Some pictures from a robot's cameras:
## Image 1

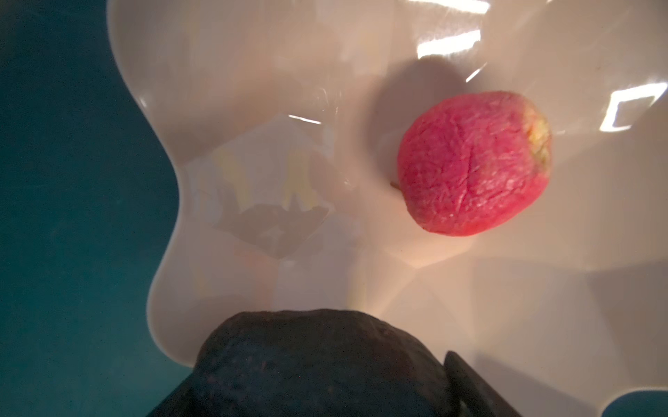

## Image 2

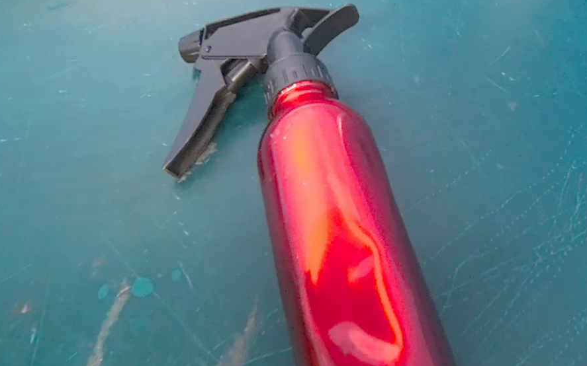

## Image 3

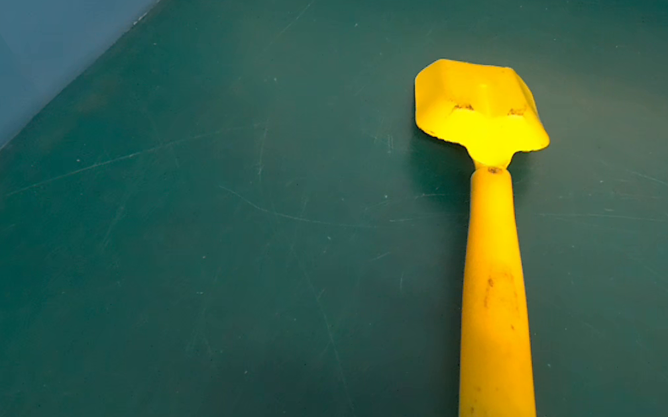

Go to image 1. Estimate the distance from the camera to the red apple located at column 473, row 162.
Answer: 9.4 cm.
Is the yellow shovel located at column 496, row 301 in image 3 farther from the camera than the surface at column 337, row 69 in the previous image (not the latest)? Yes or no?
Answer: No.
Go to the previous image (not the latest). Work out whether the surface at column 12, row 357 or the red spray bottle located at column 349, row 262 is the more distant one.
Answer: The surface at column 12, row 357.
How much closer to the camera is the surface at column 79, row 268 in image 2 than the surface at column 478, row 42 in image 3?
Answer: 7.6 cm.
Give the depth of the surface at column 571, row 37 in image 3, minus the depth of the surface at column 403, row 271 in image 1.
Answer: 12.4 cm.
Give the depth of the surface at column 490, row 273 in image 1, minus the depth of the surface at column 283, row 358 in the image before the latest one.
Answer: -2.4 cm.
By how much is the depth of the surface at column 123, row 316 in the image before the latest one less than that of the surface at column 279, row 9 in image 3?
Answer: 11.0 cm.
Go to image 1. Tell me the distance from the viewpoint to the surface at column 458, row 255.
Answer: 14.9 cm.
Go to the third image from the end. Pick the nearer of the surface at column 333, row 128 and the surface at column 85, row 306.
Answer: The surface at column 333, row 128.
